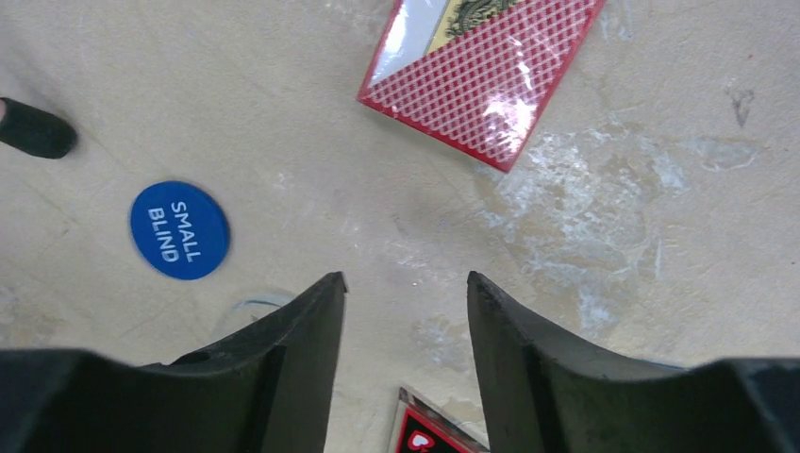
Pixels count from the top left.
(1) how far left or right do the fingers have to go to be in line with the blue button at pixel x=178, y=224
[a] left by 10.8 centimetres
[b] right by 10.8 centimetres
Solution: [a]
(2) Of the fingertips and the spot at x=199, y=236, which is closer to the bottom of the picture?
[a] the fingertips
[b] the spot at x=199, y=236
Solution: [a]
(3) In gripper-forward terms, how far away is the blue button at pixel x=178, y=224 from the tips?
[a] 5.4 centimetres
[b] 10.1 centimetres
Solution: [a]
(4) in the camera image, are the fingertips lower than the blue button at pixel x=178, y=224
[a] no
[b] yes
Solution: [b]
